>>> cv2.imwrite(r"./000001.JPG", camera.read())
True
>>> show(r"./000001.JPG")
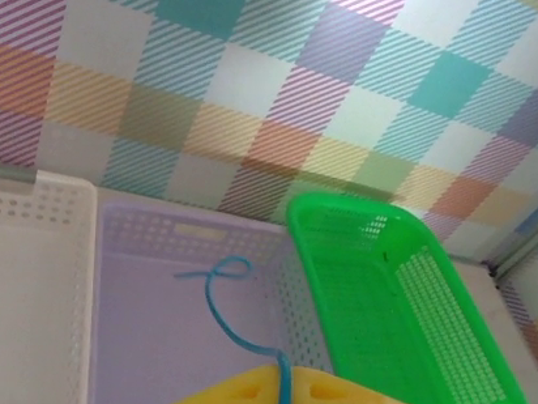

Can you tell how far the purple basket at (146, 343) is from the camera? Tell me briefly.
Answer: Estimated at 56.8cm.
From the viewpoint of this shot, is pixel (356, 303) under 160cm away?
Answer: Yes.
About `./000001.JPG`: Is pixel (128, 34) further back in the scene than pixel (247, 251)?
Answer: No.
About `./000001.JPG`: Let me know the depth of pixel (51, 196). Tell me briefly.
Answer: 58.0cm, roughly.
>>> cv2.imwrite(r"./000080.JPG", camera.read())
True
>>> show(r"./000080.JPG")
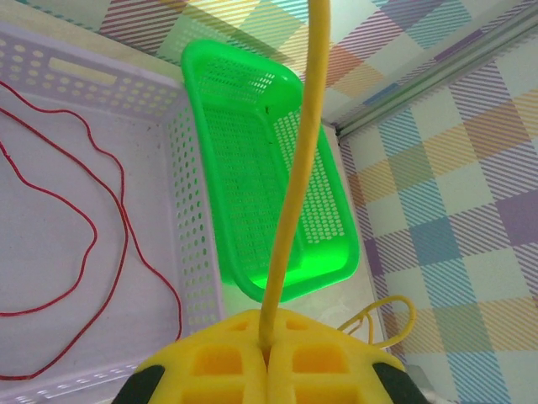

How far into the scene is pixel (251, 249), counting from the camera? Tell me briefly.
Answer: Estimated at 51.1cm.
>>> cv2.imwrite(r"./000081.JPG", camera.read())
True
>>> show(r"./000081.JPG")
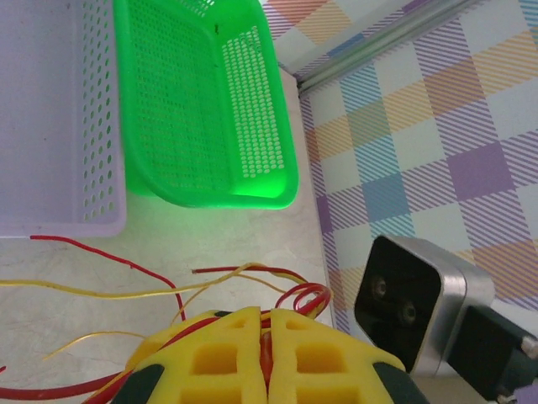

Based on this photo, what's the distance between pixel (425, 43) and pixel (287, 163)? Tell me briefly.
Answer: It's about 44.5cm.
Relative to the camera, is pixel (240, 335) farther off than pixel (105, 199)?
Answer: No.
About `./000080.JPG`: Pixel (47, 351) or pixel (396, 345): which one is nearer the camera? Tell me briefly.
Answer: Pixel (47, 351), I think.
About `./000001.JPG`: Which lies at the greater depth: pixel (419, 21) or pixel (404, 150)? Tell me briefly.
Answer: Pixel (404, 150), I'd say.
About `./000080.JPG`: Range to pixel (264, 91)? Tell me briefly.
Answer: Somewhere near 59.7cm.
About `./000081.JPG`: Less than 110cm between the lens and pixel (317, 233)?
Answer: Yes.
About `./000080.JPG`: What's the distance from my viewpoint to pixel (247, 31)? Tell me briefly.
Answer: Depth: 52.9cm.
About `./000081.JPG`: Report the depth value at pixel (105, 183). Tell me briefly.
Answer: The camera is 29.5cm from pixel (105, 183).
